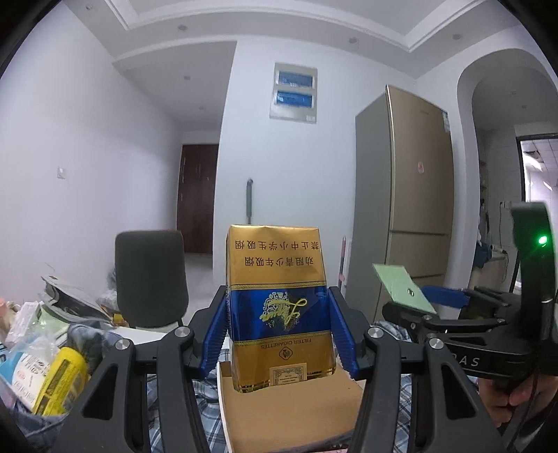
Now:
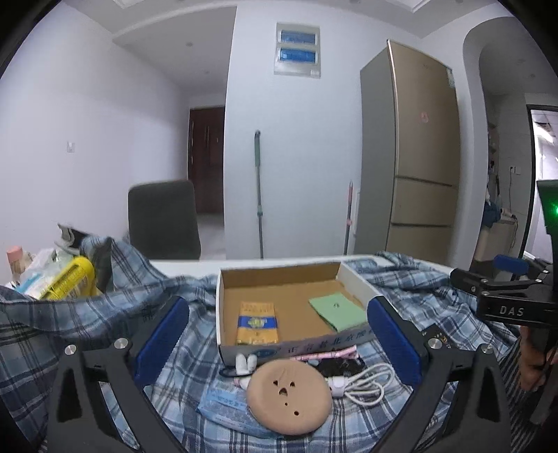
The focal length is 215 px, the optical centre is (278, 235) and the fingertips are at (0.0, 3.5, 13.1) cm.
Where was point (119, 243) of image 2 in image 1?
[110, 339]
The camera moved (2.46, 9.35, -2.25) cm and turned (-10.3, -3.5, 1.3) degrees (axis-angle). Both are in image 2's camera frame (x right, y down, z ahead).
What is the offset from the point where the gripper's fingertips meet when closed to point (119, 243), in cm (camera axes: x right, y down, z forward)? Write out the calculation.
Same point in image 1: (110, 339)
Lens distortion: too large to triangulate
Depth ≈ 25.1 cm
Right of the camera ≈ -23.2 cm
Down from the camera ≈ 1.2 cm
Offset = (right, down, depth) − fingertips = (-23.2, 1.2, 25.1) − (0.0, 3.5, 13.1) = (-23.2, -2.3, 12.0) cm
Between the fingers? no
